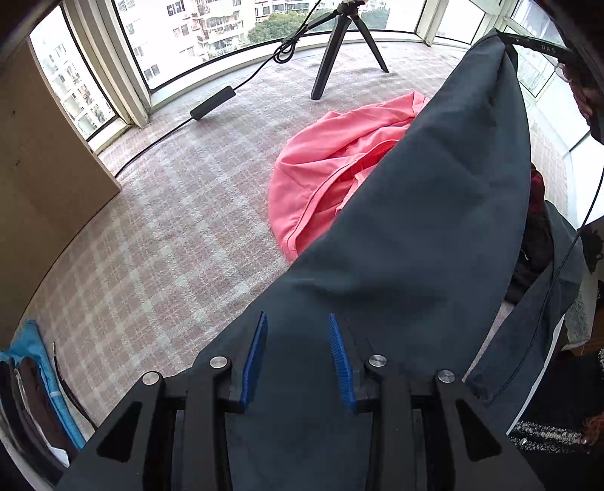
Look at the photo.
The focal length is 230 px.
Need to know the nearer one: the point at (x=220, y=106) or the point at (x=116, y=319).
the point at (x=116, y=319)
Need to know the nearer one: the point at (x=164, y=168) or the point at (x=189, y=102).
the point at (x=164, y=168)
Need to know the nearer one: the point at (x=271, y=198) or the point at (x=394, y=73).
the point at (x=271, y=198)
